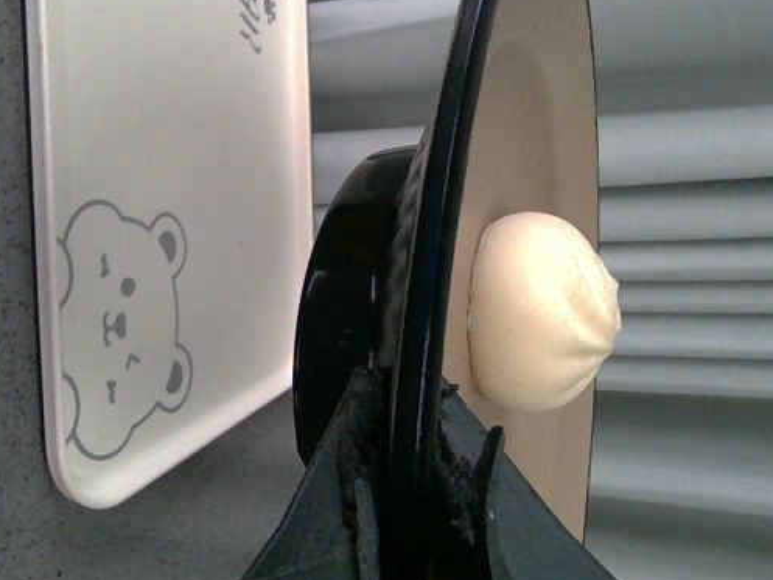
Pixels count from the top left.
Query: Judging by the image, how wide do you think the small cream-white pleated steamed bun is, in centimetres? Digits only.
Result: 3.8
Query: Before I go further, how long is the small cream-white pleated steamed bun, in centimetres? Digits only.
Result: 5.4
Query: Give the depth of the small cream-white pleated steamed bun relative to the camera. In centimetres, please. Digits only.
Result: 15.8
